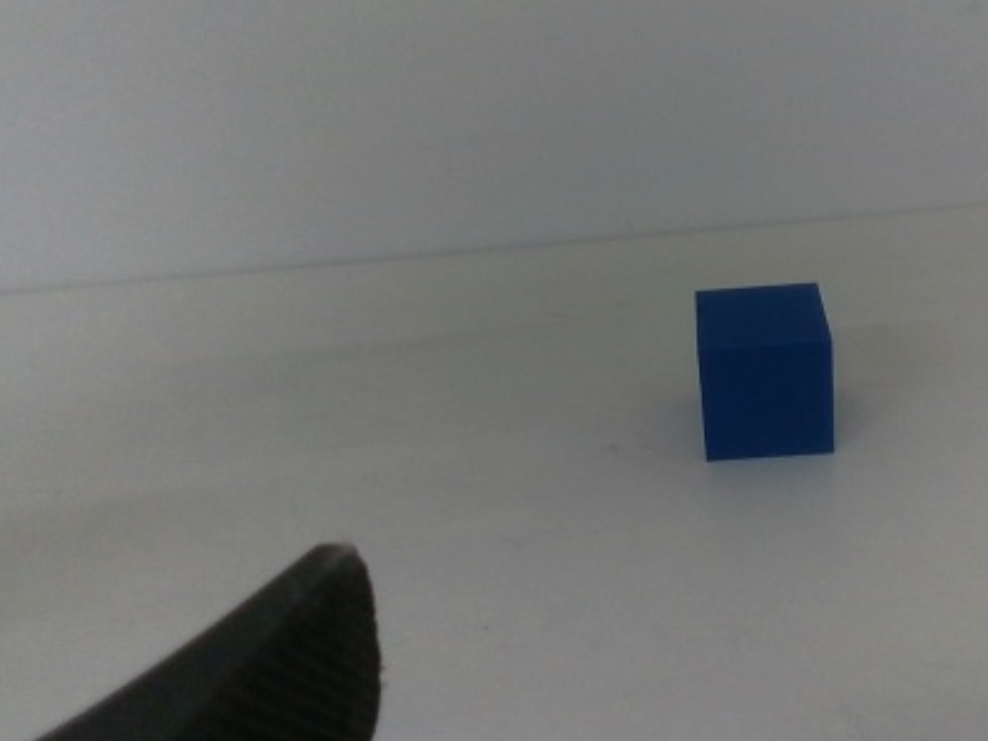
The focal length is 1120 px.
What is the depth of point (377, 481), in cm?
45.6
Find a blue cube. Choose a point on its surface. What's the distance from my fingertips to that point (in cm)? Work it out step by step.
Where the fingertips would meet: at (720, 618), depth ≈ 11.9 cm
Blue cube: at (762, 374), depth ≈ 43.2 cm
Forward = object depth - fingertip depth = 43.2 - 11.9 = 31.3 cm
Right of the fingertips ≈ 3.4 cm
Down from the fingertips ≈ -1.0 cm
Straight-line distance = sqrt(forward^2 + right^2 + down^2) = sqrt(31.3^2 + 3.4^2 + (-1.0)^2) = 31.5 cm
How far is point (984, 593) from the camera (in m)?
0.370
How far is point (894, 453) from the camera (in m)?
0.447
